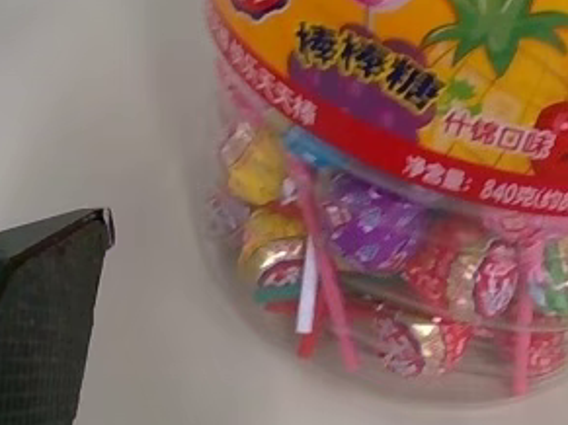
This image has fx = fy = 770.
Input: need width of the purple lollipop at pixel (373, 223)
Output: Around 2.0 cm across.
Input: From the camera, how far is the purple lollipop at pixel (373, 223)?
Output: Roughly 15.2 cm from the viewpoint.
